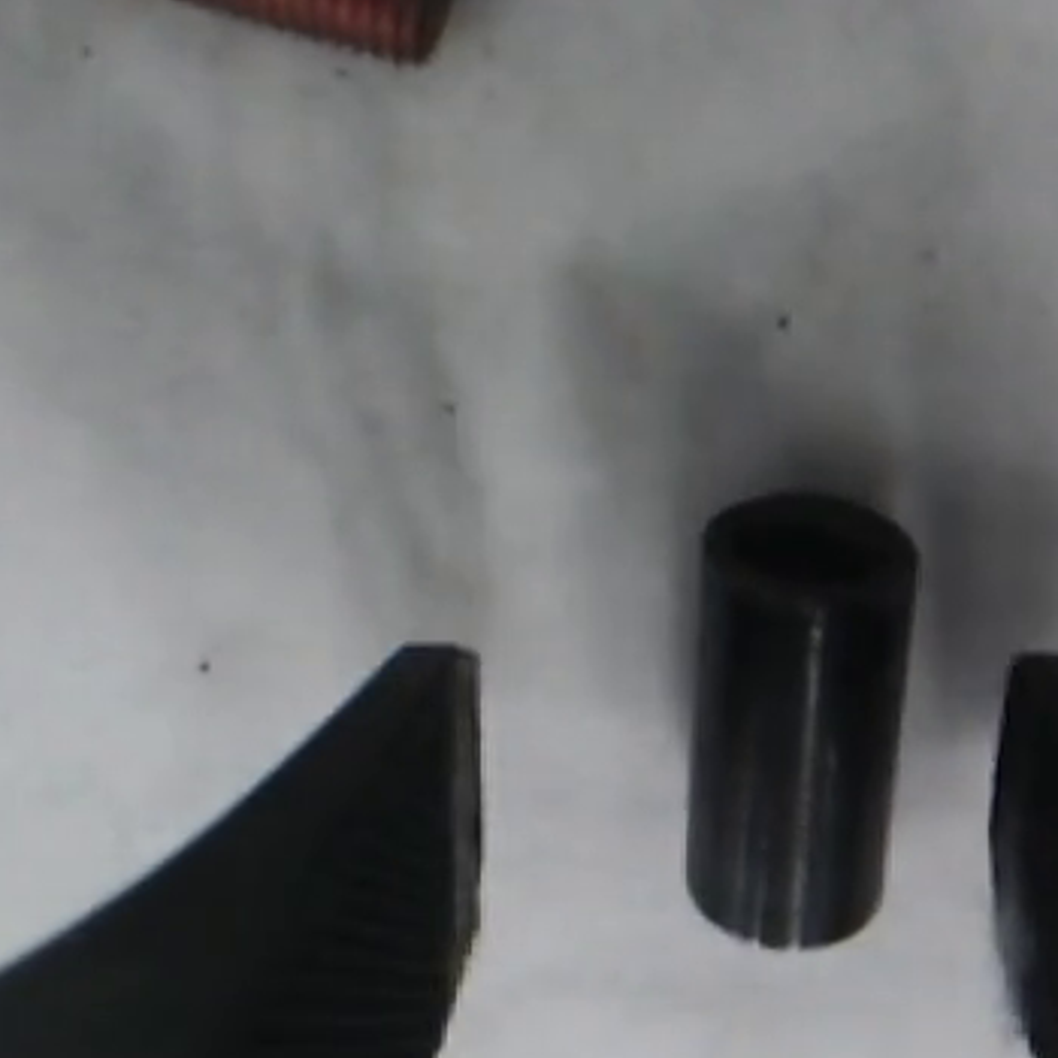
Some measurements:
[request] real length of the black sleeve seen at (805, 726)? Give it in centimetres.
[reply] 3.7cm
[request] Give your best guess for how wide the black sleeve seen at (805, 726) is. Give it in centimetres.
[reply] 1.7cm
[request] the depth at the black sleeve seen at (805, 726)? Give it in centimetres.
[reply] 11.5cm
